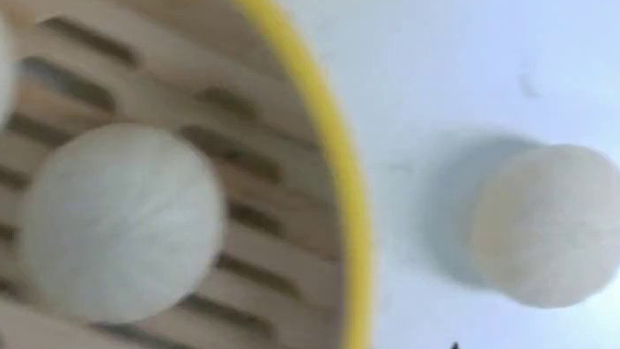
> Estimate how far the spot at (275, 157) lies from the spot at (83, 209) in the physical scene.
Close to 5.5 cm.
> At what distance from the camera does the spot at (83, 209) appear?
About 19.2 cm from the camera.
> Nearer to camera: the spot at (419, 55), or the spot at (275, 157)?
The spot at (275, 157) sits closer.
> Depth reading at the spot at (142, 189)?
The depth is 19.7 cm.
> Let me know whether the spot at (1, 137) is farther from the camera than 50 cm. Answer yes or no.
no
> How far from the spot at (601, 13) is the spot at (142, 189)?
Just about 16.6 cm.
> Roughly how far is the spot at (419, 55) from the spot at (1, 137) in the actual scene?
Just about 13.1 cm.
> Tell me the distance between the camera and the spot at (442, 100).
Roughly 26.5 cm from the viewpoint.
